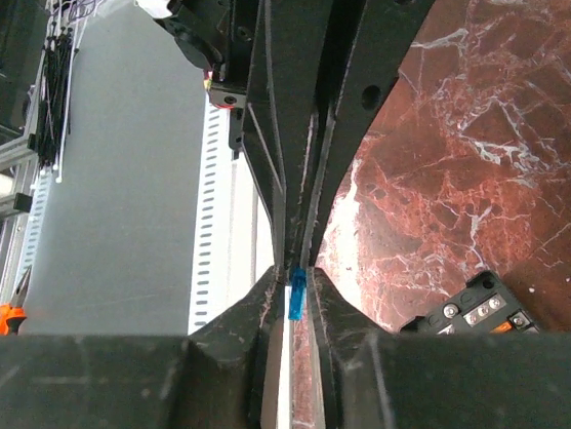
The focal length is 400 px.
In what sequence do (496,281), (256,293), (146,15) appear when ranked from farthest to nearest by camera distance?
(146,15) → (496,281) → (256,293)

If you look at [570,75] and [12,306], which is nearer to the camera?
[570,75]

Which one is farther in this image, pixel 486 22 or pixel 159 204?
pixel 159 204

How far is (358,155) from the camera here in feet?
1.320

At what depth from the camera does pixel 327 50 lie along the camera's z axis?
143mm

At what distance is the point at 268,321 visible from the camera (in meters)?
0.092

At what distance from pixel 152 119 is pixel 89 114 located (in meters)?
0.168

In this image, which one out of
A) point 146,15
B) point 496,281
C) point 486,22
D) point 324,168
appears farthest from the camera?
point 146,15

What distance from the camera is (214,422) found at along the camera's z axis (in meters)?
0.050

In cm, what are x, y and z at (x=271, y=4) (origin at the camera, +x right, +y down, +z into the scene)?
(-0.4, -6.1, 11.7)

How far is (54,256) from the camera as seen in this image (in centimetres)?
61.6

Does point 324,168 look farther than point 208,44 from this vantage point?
No

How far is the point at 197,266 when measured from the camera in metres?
0.465

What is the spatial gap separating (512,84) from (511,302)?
0.630 ft

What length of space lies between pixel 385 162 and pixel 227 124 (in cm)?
21.8

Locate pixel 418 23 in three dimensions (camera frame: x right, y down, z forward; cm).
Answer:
(4.1, -5.9, 12.3)

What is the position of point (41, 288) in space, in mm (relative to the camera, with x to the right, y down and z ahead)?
(-366, 111, 607)

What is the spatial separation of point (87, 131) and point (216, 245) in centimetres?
36.9

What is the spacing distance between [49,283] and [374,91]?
2.015 ft

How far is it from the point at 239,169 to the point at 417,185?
20.9 cm

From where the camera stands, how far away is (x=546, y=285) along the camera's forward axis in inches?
11.32

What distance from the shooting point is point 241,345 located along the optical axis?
7.4cm

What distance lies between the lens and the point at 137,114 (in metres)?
0.612
